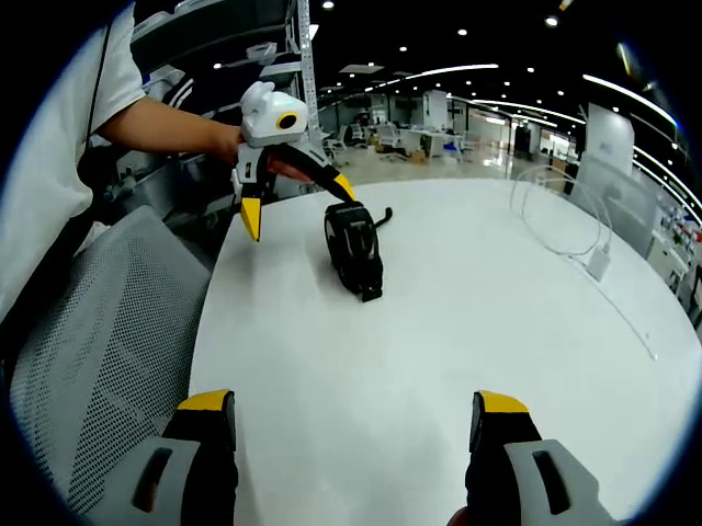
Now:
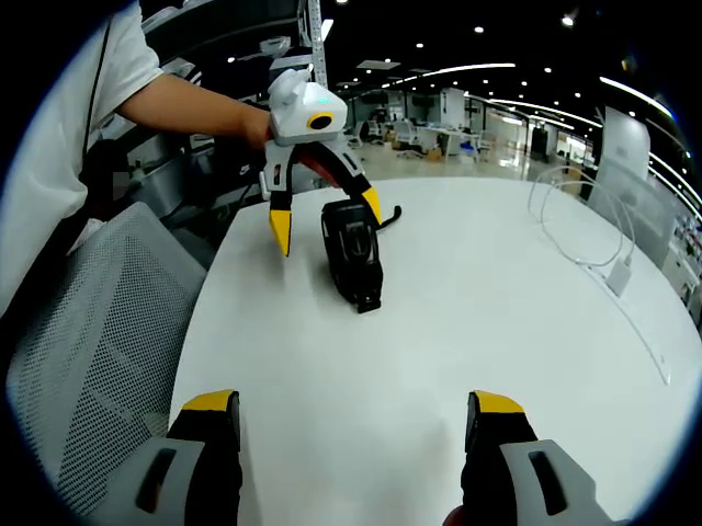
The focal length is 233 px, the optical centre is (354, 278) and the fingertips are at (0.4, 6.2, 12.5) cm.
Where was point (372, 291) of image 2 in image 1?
[374, 282]
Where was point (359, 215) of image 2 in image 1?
[361, 215]
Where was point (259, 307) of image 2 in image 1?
[264, 305]
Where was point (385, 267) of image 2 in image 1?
[384, 261]
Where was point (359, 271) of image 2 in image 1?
[361, 264]
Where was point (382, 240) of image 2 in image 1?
[380, 237]
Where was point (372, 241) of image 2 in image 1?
[373, 238]
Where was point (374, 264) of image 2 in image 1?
[375, 258]
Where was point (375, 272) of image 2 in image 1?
[376, 265]
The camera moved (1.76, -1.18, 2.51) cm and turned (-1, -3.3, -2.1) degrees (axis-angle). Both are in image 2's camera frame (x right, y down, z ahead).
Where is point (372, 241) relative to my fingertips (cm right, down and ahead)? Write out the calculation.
Match in image 1: (373, 238)
Lens distortion: small
Without the rotation = (373, 238) rotated by (1, 3.3, 2.1) degrees = (388, 235)
Shift in x = 388 - 372 = 16 px
Pixels from centre = 388 - 354 = 34 px
Depth = (focal length * move right - pixels from centre * move ahead) / shift = (233 * 1.76 - 34 * 2.51) / 16 = (410.08 - 85.34) / 16 = 324.74 / 16 = 20.3 cm
Right of the camera = (x - centre x) * depth / focal length = (372 - 354) * 20.3 / 233 = 1.6 cm
Down from the camera = (y - centre y) * depth / focal length = (241 - 278) * 20.3 / 233 = -3.2 cm
Offset = (right, down, depth) - fingertips = (1.6, -3.2, 20.3) - (0.4, 6.2, 12.5) = (1.2, -9.4, 7.8) cm
Is that point where the fingertips would close? no
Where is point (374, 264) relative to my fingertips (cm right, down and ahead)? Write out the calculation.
Match in image 1: (375, 258)
Lens distortion: small
Without the rotation = (375, 258) rotated by (1, 3.3, 2.1) degrees = (389, 255)
Shift in x = 389 - 374 = 15 px
Pixels from centre = 389 - 354 = 35 px
Depth = (focal length * move right - pixels from centre * move ahead) / shift = (233 * 1.76 - 35 * 2.51) / 15 = (410.08 - 87.85) / 15 = 322.23 / 15 = 21.5 cm
Right of the camera = (x - centre x) * depth / focal length = (374 - 354) * 21.5 / 233 = 1.8 cm
Down from the camera = (y - centre y) * depth / focal length = (264 - 278) * 21.5 / 233 = -1.3 cm
Offset = (right, down, depth) - fingertips = (1.8, -1.3, 21.5) - (0.4, 6.2, 12.5) = (1.4, -7.5, 9.0) cm
Is that point where the fingertips would close? no
